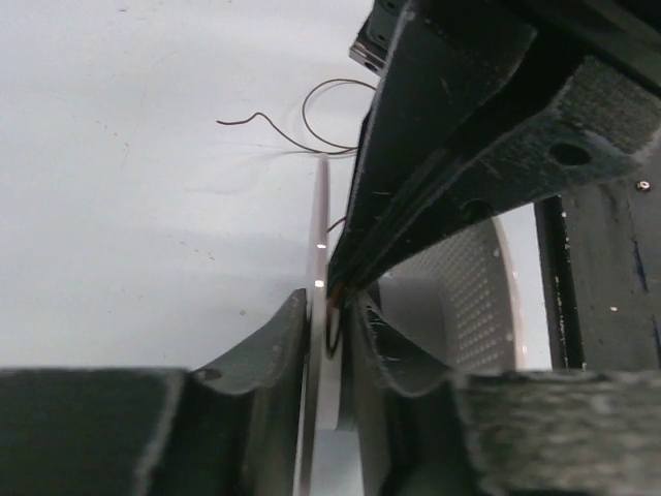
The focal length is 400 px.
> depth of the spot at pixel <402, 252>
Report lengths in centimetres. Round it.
13
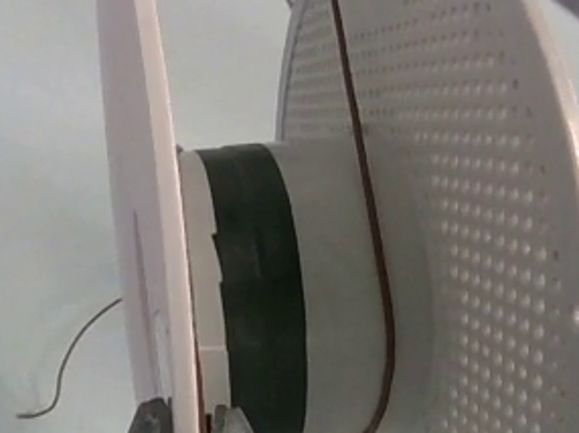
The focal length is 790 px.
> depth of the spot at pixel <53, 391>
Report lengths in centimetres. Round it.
45
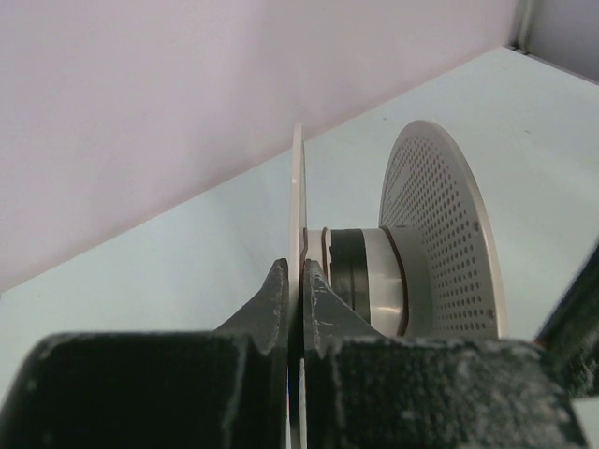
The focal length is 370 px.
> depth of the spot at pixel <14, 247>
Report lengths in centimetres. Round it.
62
